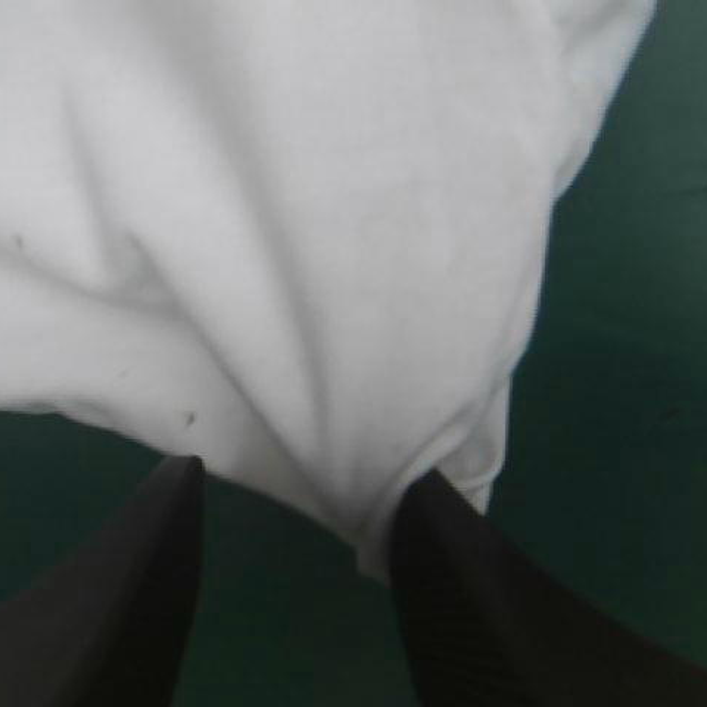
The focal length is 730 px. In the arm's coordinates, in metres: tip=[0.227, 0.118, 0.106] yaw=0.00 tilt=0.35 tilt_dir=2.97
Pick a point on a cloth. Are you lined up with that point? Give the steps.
Cloth: at (229, 231)
Going straight down, the gripper lands at: (312, 486)
Offset right in the picture ~ -0.021 m
Offset up in the picture ~ 0.042 m
Picture right, in the arm's axes = (cos(yaw), sin(yaw)) = (cos(0.00), sin(0.00)) = (1.000, 0.000)
Picture up, in the arm's axes = (-sin(yaw), cos(yaw)) = (0.000, 1.000)
Move = offset right * picture right + offset up * picture up = -0.021 * (1.000, 0.000) + 0.042 * (0.000, 1.000) = (-0.021, 0.042) m
New position = tip + move = (0.227, 0.118) + (-0.021, 0.042) = (0.206, 0.160) m
Length of the move = sqrt((-0.021)**2 + 0.042**2) = 0.047 m
Lined up (within 0.02 m)? 0.047 >= 0.02, so no
